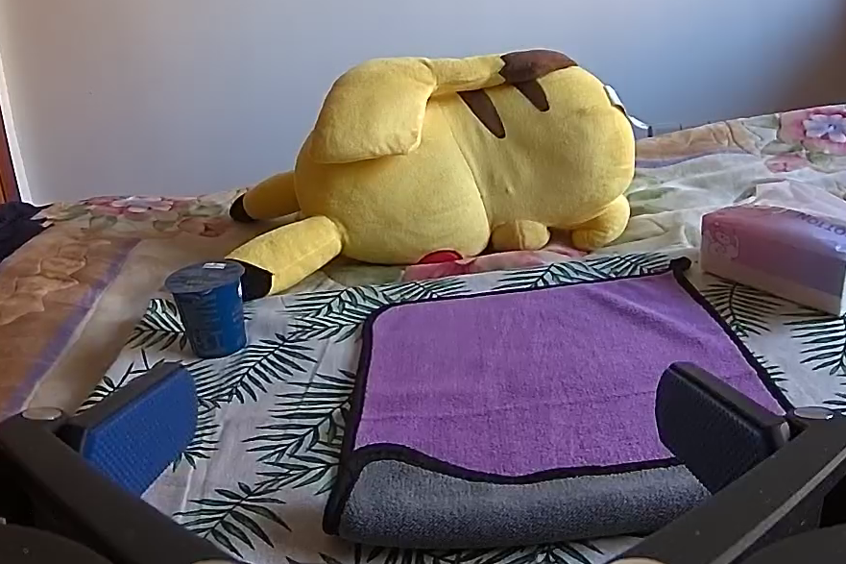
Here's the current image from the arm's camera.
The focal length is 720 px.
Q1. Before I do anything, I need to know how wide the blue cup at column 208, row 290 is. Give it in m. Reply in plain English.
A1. A gripper closing on the blue cup at column 208, row 290 needs an opening of about 0.053 meters.

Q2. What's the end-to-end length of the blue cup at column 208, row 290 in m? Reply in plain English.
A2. End to end, the blue cup at column 208, row 290 spans about 0.080 meters.

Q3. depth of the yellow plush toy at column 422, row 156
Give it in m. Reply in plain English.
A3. The camera is separated from the yellow plush toy at column 422, row 156 by 0.748 meters.

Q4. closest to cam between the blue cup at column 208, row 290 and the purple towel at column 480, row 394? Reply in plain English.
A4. Of the blue cup at column 208, row 290 and the purple towel at column 480, row 394, the camera is closer to the purple towel.

